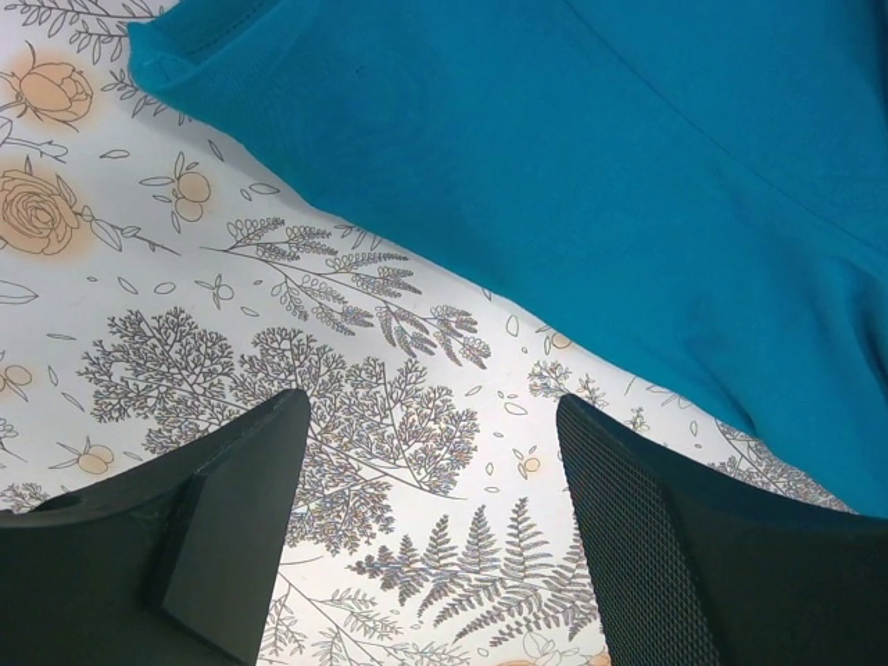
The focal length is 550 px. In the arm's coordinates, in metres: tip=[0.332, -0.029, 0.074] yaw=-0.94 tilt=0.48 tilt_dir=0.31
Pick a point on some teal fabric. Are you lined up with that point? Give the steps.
Teal fabric: at (658, 172)
Going straight down, the gripper lands at: (403, 320)
Error right in the picture ≈ 0.085 m
Error up in the picture ≈ 0.054 m
Picture right, in the arm's axes = (cos(yaw), sin(yaw)) = (cos(-0.94), sin(-0.94)) = (0.590, -0.808)
Picture up, in the arm's axes = (-sin(yaw), cos(yaw)) = (0.808, 0.590)
Move = error right * picture right + error up * picture up = 0.085 * (0.590, -0.808) + 0.054 * (0.808, 0.590) = (0.094, -0.037) m
New position = tip + move = (0.332, -0.029) + (0.094, -0.037) = (0.426, -0.066) m
Distance to move = sqrt(0.094^2 + (-0.037)^2) = 0.101 m
Lined up (within 0.02 m)? 0.101 >= 0.02, so no
